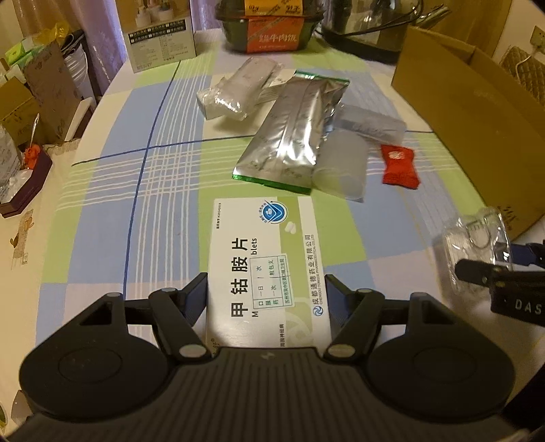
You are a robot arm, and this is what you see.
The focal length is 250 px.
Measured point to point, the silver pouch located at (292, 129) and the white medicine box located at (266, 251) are 146 mm apart.
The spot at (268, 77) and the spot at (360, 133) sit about 149 mm from each other.
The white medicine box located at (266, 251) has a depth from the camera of 150 mm.
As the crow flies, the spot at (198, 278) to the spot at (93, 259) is 151 mm.
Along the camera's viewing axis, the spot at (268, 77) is 309 mm out.
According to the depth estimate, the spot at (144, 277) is 200 mm from the camera.
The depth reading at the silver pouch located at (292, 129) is 243 mm.
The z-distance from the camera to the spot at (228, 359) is 57 mm.
